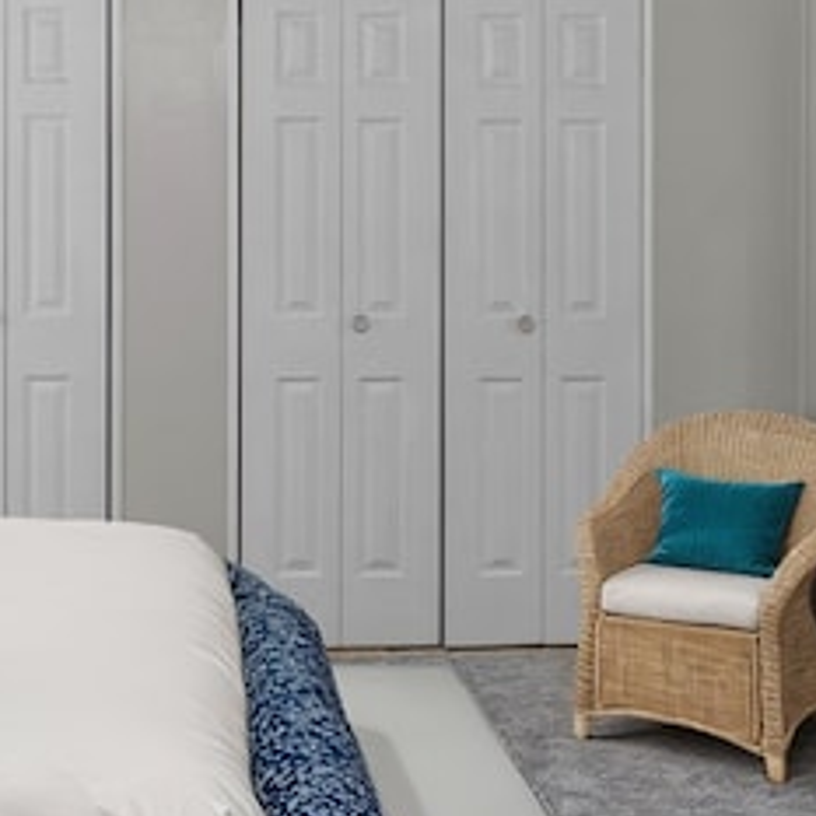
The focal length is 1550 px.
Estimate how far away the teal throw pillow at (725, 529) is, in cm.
393.2
